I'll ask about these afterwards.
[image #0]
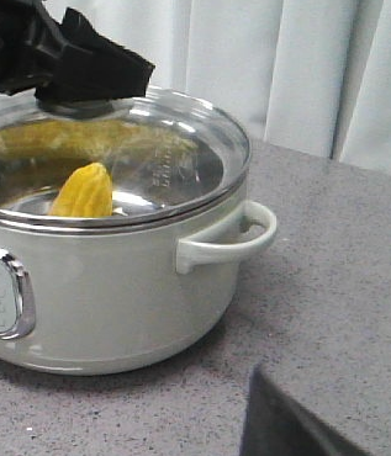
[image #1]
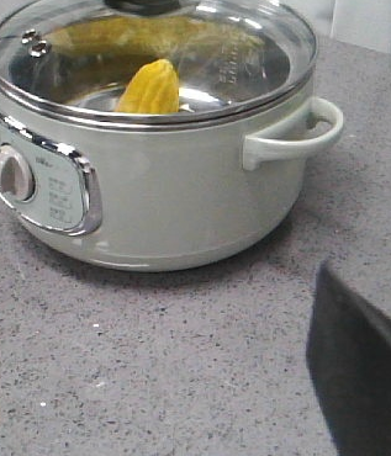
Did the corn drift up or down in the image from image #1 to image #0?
down

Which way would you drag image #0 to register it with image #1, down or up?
up

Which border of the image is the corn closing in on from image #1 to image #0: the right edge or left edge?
left edge

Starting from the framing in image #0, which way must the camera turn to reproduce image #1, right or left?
left

